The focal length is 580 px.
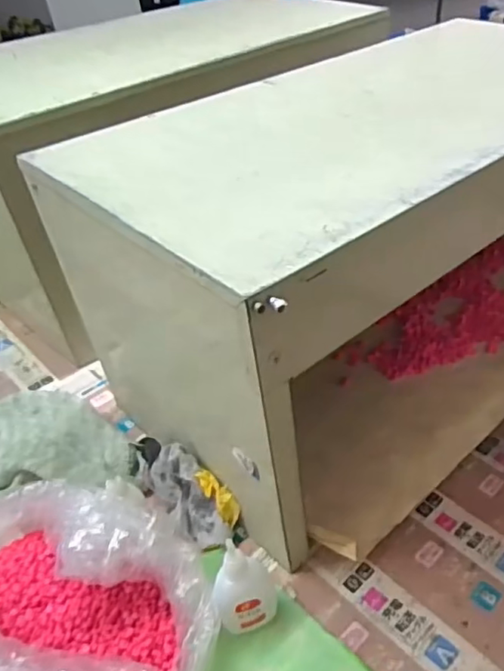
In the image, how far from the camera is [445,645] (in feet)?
1.32

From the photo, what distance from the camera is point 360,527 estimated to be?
476mm

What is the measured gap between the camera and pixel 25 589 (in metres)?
0.48

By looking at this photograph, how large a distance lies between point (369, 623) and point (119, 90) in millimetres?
557

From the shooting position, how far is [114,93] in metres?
0.62

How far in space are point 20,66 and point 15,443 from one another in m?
0.43

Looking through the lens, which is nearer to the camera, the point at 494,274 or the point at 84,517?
the point at 84,517

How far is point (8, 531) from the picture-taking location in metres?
0.55

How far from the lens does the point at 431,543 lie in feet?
1.54

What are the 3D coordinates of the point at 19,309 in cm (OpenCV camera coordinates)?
(-33.1, -3.5, 89.6)

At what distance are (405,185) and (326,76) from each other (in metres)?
0.26

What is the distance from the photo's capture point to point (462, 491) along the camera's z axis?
504mm

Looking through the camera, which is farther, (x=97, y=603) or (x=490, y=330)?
(x=490, y=330)

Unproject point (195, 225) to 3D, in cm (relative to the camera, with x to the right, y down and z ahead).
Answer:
(-3.3, -6.8, 37.0)

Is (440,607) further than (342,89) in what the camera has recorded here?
No

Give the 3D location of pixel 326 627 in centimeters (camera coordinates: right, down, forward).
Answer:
(5.8, 22.6, 43.2)

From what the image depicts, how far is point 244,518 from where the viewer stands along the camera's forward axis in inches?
19.72

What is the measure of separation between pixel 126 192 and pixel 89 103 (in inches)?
9.02

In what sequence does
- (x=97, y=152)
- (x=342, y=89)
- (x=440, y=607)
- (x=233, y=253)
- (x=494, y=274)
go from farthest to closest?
(x=494, y=274), (x=342, y=89), (x=97, y=152), (x=440, y=607), (x=233, y=253)

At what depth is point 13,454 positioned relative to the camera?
62.8cm

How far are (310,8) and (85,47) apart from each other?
331mm

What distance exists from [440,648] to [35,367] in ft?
1.92

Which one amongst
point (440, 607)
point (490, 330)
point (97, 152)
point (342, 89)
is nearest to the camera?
point (440, 607)
